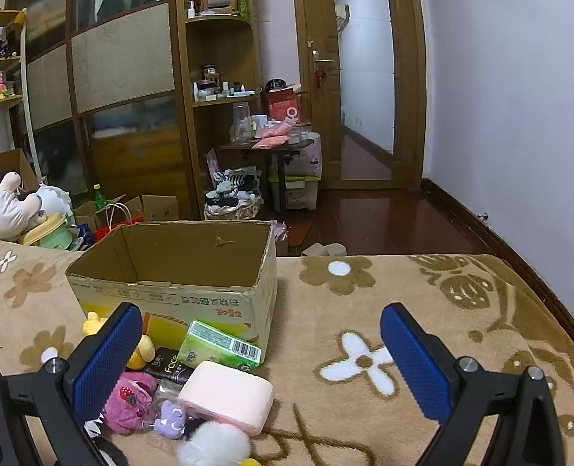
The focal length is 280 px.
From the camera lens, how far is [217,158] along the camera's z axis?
1531 mm

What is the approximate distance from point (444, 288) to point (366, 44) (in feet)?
6.022

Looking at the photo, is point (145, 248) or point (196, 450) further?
point (145, 248)

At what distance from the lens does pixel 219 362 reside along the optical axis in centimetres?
24.5

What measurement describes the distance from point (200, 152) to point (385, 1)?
5.497ft

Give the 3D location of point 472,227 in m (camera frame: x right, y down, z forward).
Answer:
(1.103, -0.020, 1.410)

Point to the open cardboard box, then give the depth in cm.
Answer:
[177,268], 40.6 cm

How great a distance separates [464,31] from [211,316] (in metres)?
1.874

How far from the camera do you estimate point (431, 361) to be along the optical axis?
0.070 m

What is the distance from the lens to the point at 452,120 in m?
1.495

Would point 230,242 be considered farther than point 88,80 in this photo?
No

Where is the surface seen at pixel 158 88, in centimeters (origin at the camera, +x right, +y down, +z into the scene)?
(-61.1, -70.2, 113.0)

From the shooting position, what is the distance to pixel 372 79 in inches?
66.12

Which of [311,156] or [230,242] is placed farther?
[311,156]

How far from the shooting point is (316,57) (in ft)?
5.191

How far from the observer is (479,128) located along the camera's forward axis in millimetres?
1231

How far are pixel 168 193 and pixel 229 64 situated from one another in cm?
79.6

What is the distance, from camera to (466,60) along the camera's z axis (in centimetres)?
117.5
